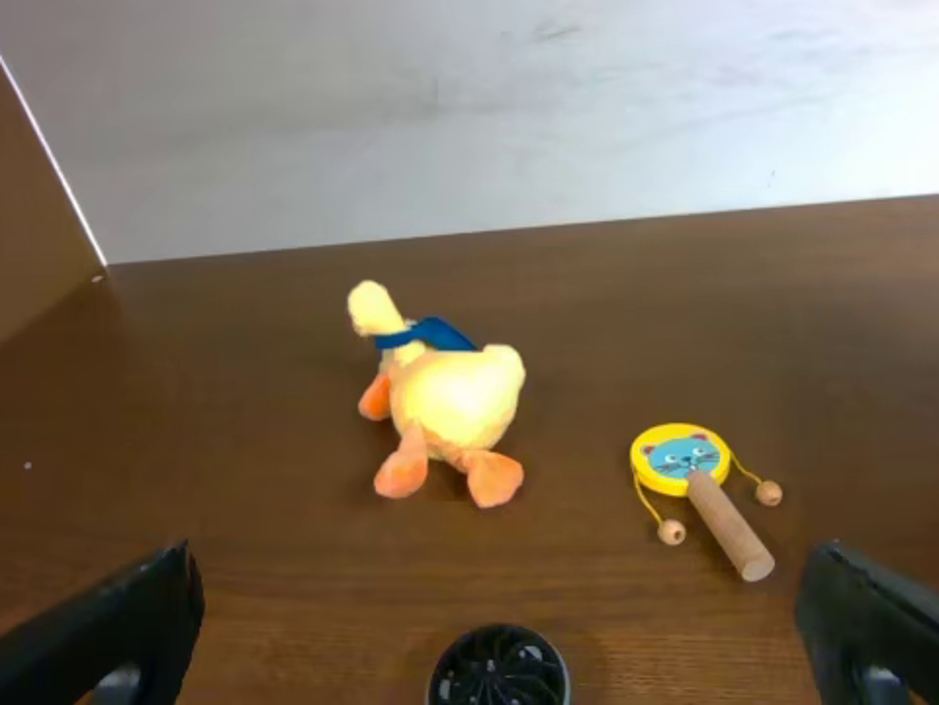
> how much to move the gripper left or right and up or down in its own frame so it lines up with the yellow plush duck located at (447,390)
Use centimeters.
left by 3.0 cm, down by 9.3 cm
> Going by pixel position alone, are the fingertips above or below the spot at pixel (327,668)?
above
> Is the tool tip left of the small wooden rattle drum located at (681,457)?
yep
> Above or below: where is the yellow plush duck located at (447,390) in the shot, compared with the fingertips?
above
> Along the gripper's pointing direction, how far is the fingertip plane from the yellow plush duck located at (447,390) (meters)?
around 0.222 m
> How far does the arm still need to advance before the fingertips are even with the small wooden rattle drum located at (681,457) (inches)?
around 7.8 in
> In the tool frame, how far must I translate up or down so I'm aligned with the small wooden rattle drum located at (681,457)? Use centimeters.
down by 11.9 cm
